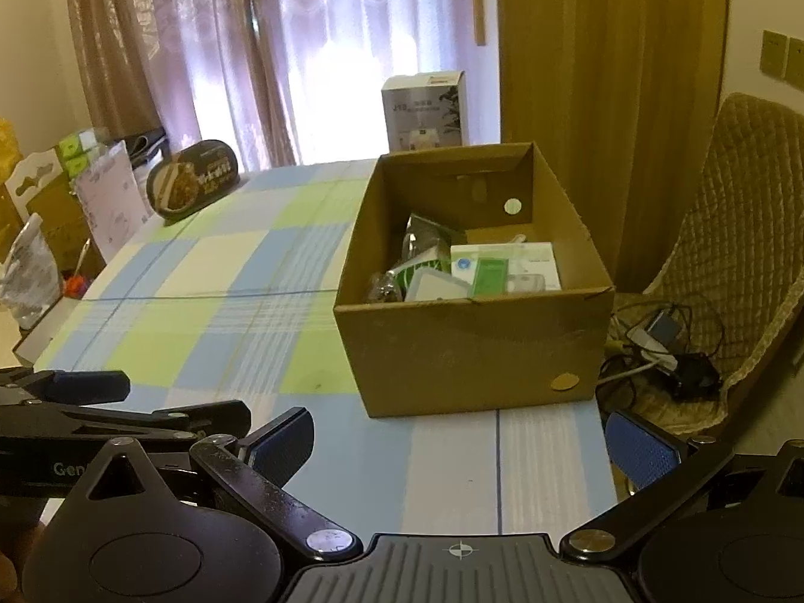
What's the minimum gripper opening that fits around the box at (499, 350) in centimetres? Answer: 21.9 cm
